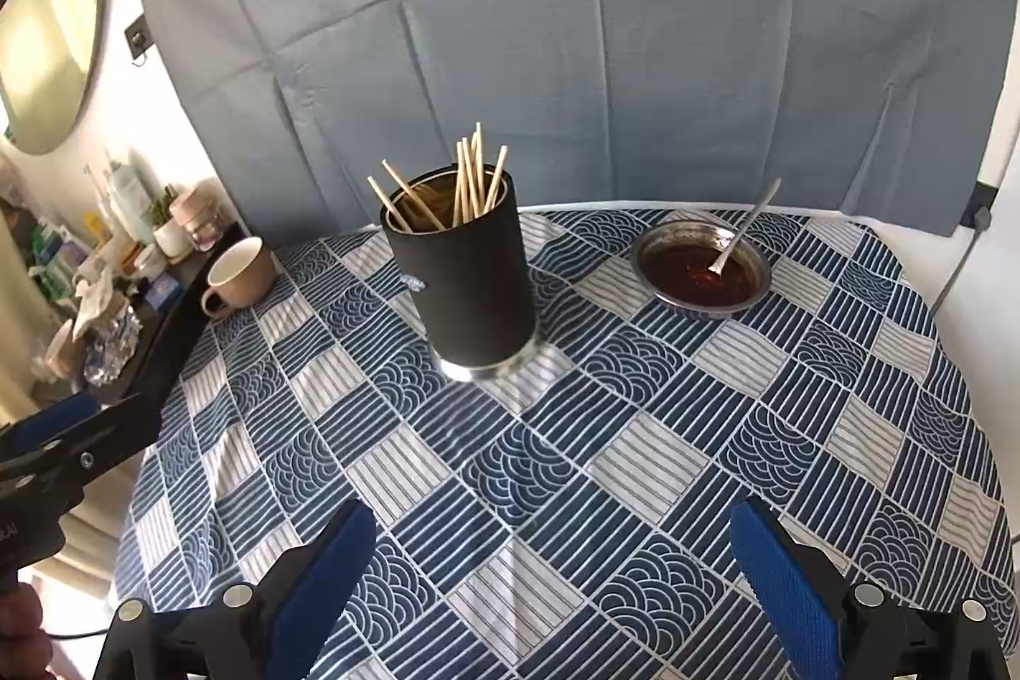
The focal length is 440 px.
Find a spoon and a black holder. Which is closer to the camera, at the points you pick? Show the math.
Spoon: at (773, 187), depth ≈ 44.5 cm
Black holder: at (466, 275), depth ≈ 32.2 cm
Depths: 32.2 < 44.5
Answer: black holder
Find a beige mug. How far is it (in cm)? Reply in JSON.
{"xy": [243, 275], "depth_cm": 47.9}
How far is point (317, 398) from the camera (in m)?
0.420
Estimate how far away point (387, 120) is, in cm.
45.1
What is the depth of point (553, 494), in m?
0.344
